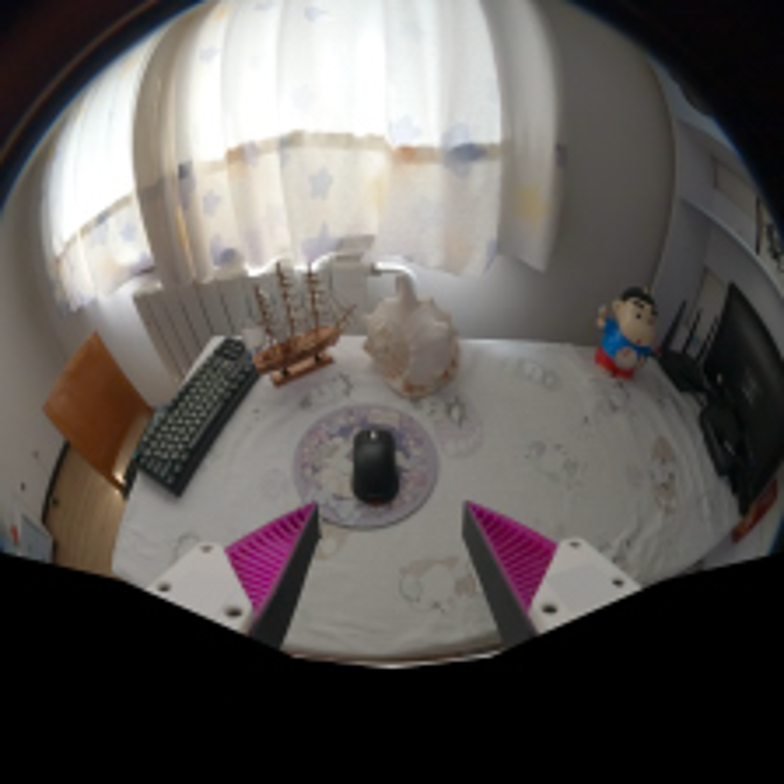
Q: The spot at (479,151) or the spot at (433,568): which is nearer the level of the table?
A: The spot at (433,568).
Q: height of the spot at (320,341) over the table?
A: About 6.1 centimetres.
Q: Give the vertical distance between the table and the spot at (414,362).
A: About 6.2 centimetres.
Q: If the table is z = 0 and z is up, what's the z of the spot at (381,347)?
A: About 6.6 centimetres.
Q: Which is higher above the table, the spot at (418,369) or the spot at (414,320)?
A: The spot at (414,320).
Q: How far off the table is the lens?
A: About 41.5 centimetres.
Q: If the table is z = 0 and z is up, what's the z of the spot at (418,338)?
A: About 10.2 centimetres.
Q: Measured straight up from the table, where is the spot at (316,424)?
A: About 0.0 centimetres.
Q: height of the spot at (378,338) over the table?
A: About 7.7 centimetres.
